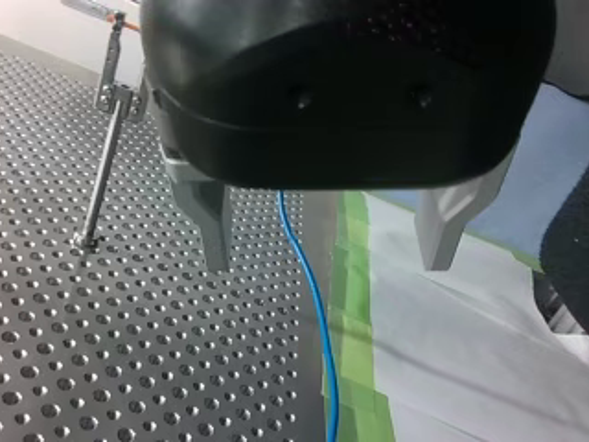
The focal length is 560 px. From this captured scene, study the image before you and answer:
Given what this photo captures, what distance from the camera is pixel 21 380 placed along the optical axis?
0.287 metres

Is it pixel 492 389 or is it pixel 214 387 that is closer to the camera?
pixel 214 387

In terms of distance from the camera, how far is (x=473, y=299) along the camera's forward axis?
0.650m

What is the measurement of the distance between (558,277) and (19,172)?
66.7cm

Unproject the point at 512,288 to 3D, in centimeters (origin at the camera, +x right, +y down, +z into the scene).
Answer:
(28.5, 8.8, 73.8)

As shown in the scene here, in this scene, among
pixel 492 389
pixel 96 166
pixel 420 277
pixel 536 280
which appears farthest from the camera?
pixel 536 280

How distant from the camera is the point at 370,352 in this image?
44.1cm

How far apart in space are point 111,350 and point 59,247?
10.6 cm

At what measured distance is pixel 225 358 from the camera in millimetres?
367

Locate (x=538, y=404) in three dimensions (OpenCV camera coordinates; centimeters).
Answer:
(21.6, 16.2, 49.7)

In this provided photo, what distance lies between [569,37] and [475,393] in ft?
3.113

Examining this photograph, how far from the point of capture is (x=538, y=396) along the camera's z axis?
0.510m

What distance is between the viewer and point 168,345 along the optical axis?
35.5 cm

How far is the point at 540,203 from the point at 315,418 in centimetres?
77.4

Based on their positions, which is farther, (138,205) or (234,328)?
(138,205)

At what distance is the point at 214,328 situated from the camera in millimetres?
392

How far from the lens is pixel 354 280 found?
0.533 metres

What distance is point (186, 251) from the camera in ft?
1.510

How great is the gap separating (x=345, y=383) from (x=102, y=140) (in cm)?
36.1

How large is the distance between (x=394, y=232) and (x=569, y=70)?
0.724 meters

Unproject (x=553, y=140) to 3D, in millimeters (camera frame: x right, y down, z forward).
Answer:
(493, -152, 1089)

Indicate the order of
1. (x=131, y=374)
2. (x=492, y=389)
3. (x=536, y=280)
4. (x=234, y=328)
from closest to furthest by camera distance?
(x=131, y=374) → (x=234, y=328) → (x=492, y=389) → (x=536, y=280)

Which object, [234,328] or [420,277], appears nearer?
[234,328]
